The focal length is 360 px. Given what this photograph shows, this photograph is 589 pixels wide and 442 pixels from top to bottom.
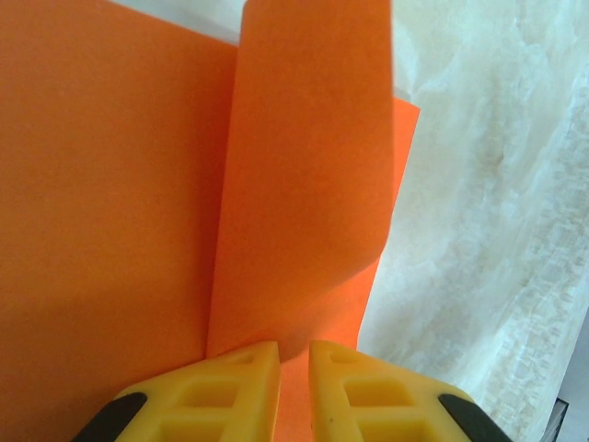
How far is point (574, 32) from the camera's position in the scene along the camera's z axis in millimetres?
167

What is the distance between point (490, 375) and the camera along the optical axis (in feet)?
0.769

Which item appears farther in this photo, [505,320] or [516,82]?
[505,320]

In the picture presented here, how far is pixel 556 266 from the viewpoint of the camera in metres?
0.270

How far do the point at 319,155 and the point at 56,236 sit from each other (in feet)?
0.158

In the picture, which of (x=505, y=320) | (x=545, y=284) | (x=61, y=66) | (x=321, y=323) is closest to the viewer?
(x=61, y=66)

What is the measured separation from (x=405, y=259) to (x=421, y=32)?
6.9cm

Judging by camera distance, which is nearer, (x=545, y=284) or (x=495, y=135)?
(x=495, y=135)

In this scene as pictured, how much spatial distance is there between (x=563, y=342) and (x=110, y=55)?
0.488m

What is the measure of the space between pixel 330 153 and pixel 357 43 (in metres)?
0.021

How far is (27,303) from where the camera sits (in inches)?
2.17

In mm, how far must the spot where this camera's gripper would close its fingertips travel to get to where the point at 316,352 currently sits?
15

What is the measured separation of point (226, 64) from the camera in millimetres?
65

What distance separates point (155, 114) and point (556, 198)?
247 mm

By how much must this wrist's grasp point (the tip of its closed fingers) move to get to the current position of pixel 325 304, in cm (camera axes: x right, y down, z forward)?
(0.9, -1.3, 0.2)

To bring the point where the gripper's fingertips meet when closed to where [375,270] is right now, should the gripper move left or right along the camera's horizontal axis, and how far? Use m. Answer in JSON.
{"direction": "right", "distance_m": 0.026}

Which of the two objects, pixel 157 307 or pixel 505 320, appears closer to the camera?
pixel 157 307

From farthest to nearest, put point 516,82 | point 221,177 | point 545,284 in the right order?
point 545,284
point 516,82
point 221,177

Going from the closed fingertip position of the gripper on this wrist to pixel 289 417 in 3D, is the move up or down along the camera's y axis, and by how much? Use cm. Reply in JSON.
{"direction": "down", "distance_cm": 2.1}

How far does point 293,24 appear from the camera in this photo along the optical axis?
62mm

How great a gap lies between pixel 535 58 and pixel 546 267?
0.165 m

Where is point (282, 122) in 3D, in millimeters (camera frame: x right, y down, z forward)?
(-1, -19, 67)

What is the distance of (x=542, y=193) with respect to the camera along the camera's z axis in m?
0.201

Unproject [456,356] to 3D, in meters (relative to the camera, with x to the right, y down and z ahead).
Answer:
(0.086, 0.068, 0.183)

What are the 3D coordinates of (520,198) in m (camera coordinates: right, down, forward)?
(0.116, -0.013, 0.180)

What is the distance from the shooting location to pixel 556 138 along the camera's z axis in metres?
0.191

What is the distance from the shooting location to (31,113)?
4.9 centimetres
